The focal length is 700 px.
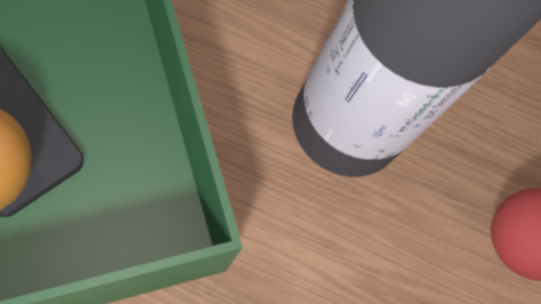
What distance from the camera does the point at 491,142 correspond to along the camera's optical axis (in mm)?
549

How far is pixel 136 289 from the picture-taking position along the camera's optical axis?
43.3cm

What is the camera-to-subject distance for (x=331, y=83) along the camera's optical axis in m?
0.429

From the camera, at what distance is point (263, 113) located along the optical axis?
20.51 inches

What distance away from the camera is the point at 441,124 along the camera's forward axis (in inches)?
21.51

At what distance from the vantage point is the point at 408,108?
0.399 meters

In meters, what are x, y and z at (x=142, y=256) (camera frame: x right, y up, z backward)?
(-0.085, -0.069, -0.465)

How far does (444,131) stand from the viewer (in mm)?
545

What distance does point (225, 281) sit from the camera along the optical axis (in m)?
0.473

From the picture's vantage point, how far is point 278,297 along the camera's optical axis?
476 mm
